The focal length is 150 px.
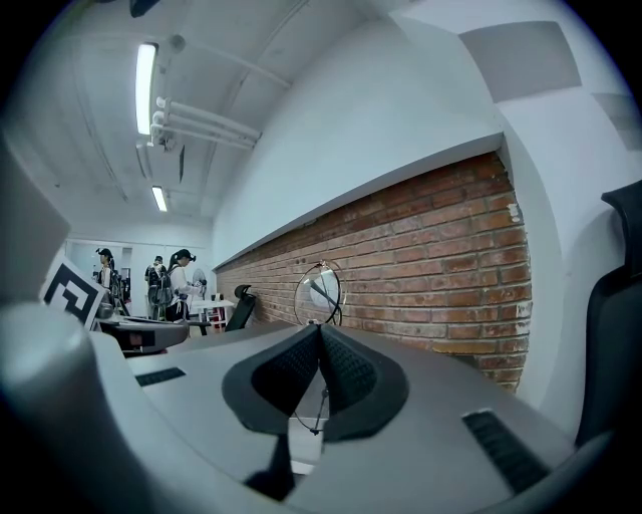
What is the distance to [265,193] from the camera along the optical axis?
1191 mm

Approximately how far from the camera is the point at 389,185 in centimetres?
54.9

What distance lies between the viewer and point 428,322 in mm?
469

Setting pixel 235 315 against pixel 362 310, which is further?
pixel 235 315

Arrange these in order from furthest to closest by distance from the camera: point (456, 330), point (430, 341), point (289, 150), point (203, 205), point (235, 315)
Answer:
point (203, 205)
point (235, 315)
point (289, 150)
point (430, 341)
point (456, 330)

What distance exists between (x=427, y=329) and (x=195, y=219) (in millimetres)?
5464

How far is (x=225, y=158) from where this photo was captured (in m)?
2.064

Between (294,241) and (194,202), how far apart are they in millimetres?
3971

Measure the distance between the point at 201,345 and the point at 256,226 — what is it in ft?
3.319

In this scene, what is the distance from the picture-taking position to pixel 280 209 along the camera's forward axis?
3.222 feet

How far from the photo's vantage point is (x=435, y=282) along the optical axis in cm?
46.6

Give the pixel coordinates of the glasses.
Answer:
[320,290]

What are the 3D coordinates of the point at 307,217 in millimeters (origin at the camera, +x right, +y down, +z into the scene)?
(-87, -216, 841)

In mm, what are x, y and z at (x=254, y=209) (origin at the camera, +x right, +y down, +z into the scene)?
(-660, -446, 1358)

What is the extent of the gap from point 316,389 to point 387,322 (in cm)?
38.4

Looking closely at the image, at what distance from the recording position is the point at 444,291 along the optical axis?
441mm

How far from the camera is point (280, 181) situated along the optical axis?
1013 mm

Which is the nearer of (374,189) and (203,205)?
(374,189)
